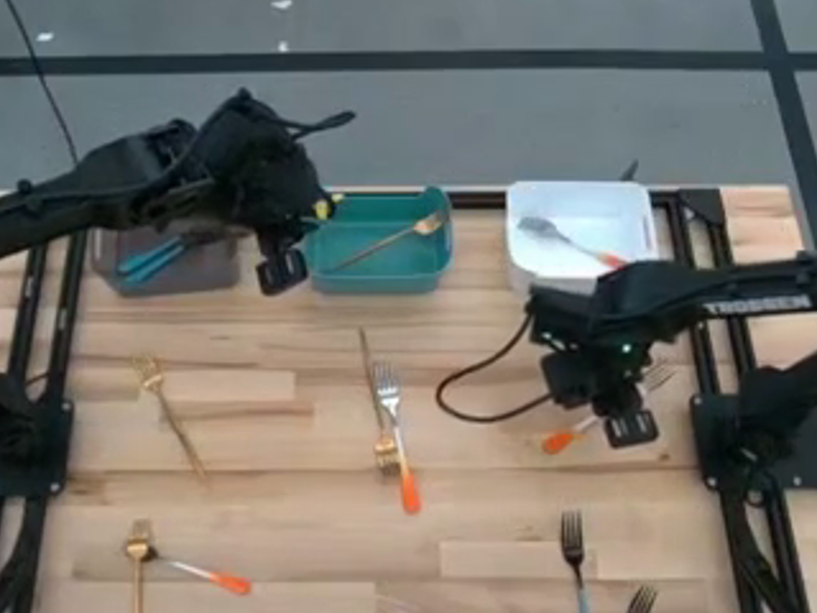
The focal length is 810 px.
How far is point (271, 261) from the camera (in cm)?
84.2
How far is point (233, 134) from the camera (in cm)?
73.0
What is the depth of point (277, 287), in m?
0.841
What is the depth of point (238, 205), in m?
0.802
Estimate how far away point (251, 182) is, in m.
0.820
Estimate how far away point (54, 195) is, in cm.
69.4
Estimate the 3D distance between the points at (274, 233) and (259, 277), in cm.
4.9
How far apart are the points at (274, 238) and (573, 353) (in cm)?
36.7
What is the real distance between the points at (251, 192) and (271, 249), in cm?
6.7
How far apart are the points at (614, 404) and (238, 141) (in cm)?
52.2
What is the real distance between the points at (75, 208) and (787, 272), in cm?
62.5
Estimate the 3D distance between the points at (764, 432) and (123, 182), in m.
0.727
